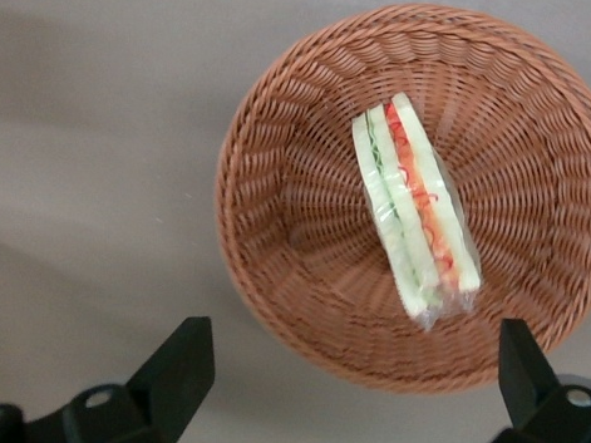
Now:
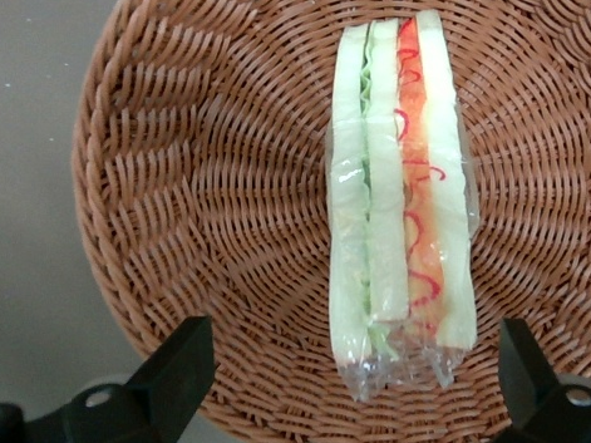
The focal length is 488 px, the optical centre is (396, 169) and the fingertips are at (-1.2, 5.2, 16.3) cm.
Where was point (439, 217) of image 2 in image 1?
[441, 223]
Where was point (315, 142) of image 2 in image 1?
[354, 172]
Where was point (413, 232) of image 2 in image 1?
[429, 236]
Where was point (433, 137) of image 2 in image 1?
[424, 176]
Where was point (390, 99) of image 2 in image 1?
[394, 161]
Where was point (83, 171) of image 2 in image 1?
[224, 227]
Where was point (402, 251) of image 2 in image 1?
[426, 249]
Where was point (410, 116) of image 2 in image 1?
[408, 168]
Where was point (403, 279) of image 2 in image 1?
[432, 264]
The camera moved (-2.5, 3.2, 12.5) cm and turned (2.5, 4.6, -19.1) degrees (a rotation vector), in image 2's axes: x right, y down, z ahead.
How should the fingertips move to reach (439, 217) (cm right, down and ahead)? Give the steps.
Same point in image 1: (441, 223)
Lens distortion: small
Corrected for the turn = (441, 223) rotated by (-2.5, -4.6, 19.1) degrees = (379, 249)
Parallax in x = 379 − 439 = -60 px
Pixels from centre = 379 − 396 = -17 px
Depth = (focal length × move right − pixels from centre × move ahead) ÷ parallax = (488 × (-2.5) − (-17) × 12.5) ÷ (-60) = (-1220 − (-212.5)) ÷ (-60) = -1007.5 ÷ (-60) = 16.8 cm
Right of the camera = (x − centre x) × depth ÷ focal length = (439 − 396) × 16.8 ÷ 488 = 1.5 cm
Down from the camera = (y − centre y) × depth ÷ focal length = (217 − 169) × 16.8 ÷ 488 = 1.7 cm
From the fingertips = (right, down, depth) − fingertips = (1.5, 1.7, 16.8) − (-1.2, 5.2, 16.3) = (2.7, -3.5, 0.5) cm
Would closing now pinch that exact spot? no
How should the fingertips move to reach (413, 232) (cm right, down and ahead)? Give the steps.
Same point in image 1: (429, 236)
Lens distortion: small
Corrected for the turn = (429, 236) rotated by (-2.5, -4.6, 19.1) degrees = (363, 258)
Parallax in x = 363 − 413 = -50 px
Pixels from centre = 363 − 396 = -33 px
Depth = (focal length × move right − pixels from centre × move ahead) ÷ parallax = (488 × (-2.5) − (-33) × 12.5) ÷ (-50) = (-1220 − (-412.5)) ÷ (-50) = -807.5 ÷ (-50) = 16.1 cm
Right of the camera = (x − centre x) × depth ÷ focal length = (413 − 396) × 16.1 ÷ 488 = 0.6 cm
Down from the camera = (y − centre y) × depth ÷ focal length = (232 − 169) × 16.1 ÷ 488 = 2.1 cm
From the fingertips = (right, down, depth) − fingertips = (0.6, 2.1, 16.1) − (-1.2, 5.2, 16.3) = (1.8, -3.1, -0.2) cm
Would closing now pinch that exact spot? no
